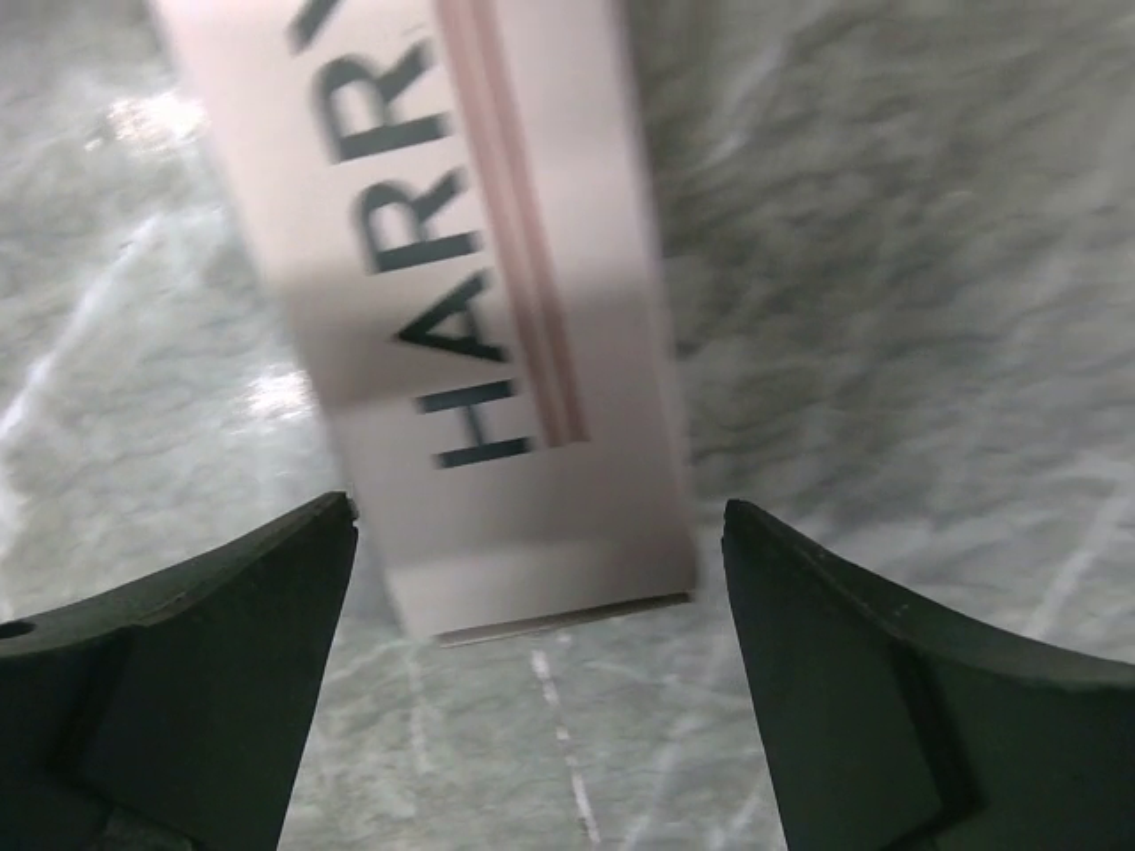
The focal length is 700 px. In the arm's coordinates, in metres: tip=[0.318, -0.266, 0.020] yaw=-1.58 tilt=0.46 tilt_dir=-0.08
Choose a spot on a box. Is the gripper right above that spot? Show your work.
Box: pixel (451, 371)
Spot straight below the gripper: (538, 491)
Gap right in the picture: about -0.013 m
Gap up in the picture: about 0.039 m
Picture right, in the arm's axes = (cos(yaw), sin(yaw)) = (cos(-1.58), sin(-1.58)) = (-0.009, -1.000)
Picture up, in the arm's axes = (-sin(yaw), cos(yaw)) = (1.000, -0.009)
Move = gap right * picture right + gap up * picture up = -0.013 * (-0.009, -1.000) + 0.039 * (1.000, -0.009) = (0.039, 0.013) m
New position = tip + move = (0.318, -0.266) + (0.039, 0.013) = (0.357, -0.253) m
Length of the move = sqrt(0.039^2 + 0.013^2) = 0.041 m
Lined up (within 0.02 m)? 0.041 >= 0.02, so no
